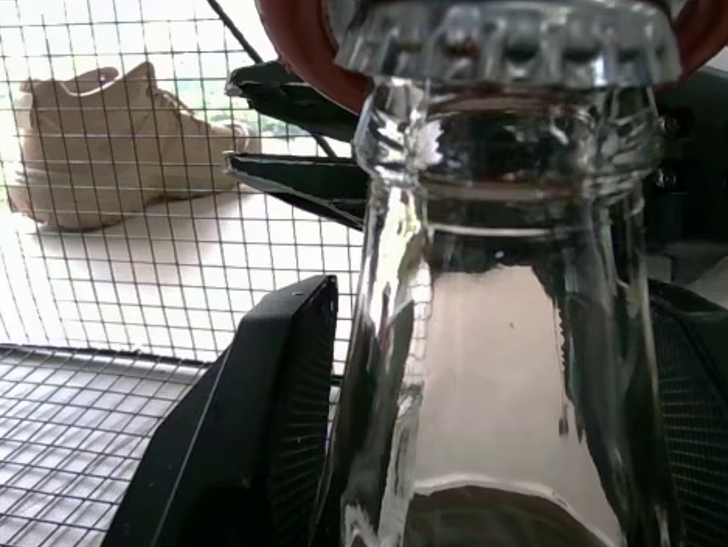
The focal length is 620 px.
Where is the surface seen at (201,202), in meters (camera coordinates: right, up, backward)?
(-0.159, 0.070, -0.622)

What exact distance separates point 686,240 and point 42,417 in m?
0.290

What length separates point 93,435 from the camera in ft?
0.931

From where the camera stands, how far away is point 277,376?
72mm

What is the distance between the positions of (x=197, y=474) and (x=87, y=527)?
7.91 inches

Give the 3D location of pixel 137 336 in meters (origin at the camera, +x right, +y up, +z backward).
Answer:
(-0.130, -0.036, -0.368)

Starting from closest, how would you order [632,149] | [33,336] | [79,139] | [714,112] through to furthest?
[632,149], [714,112], [33,336], [79,139]

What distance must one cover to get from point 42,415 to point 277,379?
27.5 cm

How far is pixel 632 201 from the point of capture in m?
0.065

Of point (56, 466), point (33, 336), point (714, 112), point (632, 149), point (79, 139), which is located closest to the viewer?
point (632, 149)

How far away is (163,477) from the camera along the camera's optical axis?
0.210 ft

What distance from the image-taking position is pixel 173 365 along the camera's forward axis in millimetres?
338

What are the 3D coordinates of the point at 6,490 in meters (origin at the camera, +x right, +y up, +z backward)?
(-0.139, -0.085, -0.254)

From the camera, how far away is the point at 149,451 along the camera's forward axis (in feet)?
0.222

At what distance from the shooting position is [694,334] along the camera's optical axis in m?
0.072

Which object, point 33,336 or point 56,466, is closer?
point 56,466

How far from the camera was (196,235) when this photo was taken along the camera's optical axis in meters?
0.535

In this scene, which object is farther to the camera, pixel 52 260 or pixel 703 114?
pixel 52 260

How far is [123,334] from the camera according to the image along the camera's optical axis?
371 mm

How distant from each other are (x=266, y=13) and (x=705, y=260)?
105 mm

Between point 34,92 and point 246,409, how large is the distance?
0.513 m

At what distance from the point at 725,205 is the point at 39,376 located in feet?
1.081

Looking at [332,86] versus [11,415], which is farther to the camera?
[11,415]
